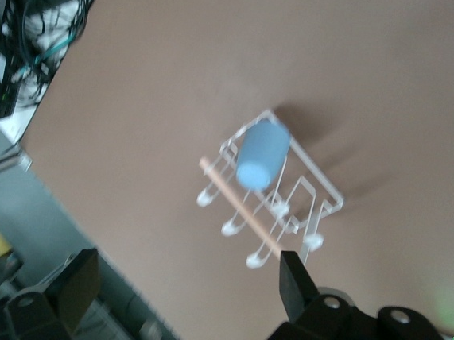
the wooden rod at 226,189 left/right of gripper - right
